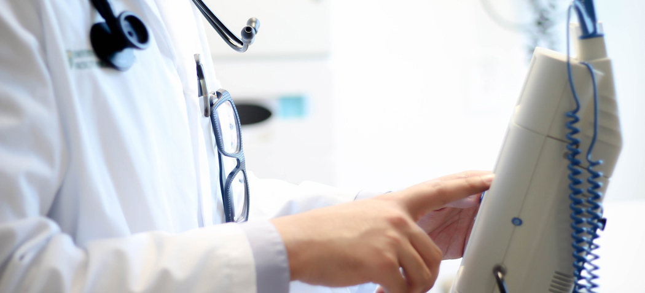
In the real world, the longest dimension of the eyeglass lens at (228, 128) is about 5.2 centimetres.
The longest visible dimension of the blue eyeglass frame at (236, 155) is 12.6 centimetres.
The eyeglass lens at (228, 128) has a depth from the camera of 50.2 centimetres.
